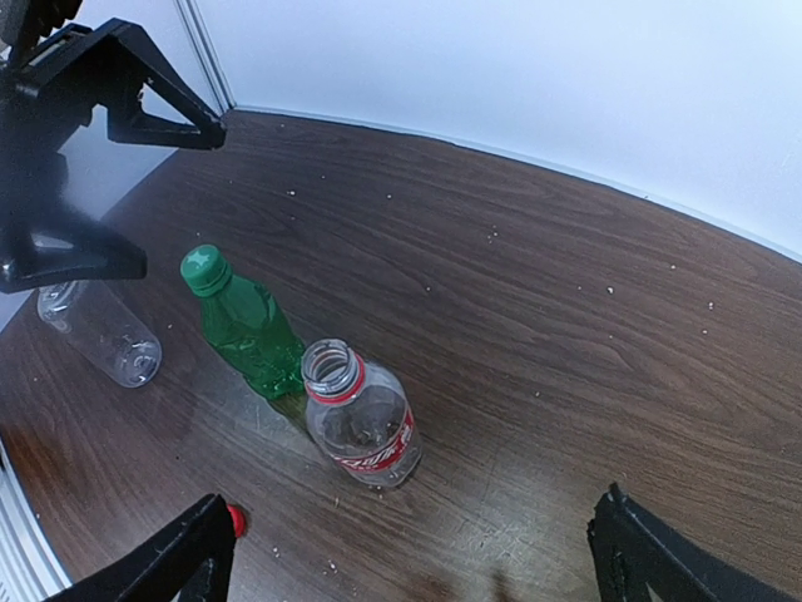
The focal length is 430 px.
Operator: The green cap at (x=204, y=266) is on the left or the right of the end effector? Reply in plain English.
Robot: To grasp the green cap at (x=204, y=266), the jaws have to slide left.
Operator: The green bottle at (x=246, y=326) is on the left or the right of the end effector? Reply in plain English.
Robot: To grasp the green bottle at (x=246, y=326), the jaws have to slide left.
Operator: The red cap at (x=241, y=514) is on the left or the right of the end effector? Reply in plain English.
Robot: To grasp the red cap at (x=241, y=514), the jaws have to slide left.
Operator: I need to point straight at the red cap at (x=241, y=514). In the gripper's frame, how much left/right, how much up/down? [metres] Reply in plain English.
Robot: The sideways and vertical offset from the gripper's axis to the red cap at (x=241, y=514) is 0.139m left and 0.197m down.
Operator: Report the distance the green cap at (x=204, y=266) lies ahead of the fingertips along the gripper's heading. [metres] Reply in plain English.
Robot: Along the gripper's pointing direction, the green cap at (x=204, y=266) lies ahead of the fingertips by 0.173m.
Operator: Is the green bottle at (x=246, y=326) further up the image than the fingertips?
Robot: Yes.
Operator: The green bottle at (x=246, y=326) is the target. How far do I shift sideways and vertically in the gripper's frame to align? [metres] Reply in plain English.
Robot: The alignment correction needed for the green bottle at (x=246, y=326) in the end effector's frame is 0.115m left and 0.045m down.
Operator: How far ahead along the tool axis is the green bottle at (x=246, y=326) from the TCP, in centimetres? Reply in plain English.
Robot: Projected onto the approach axis, the distance from the fingertips to the green bottle at (x=246, y=326) comes to 18.9cm.
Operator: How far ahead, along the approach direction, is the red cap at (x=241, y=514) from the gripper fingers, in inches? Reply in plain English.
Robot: The axial distance from the jaws to the red cap at (x=241, y=514) is 5.6in.
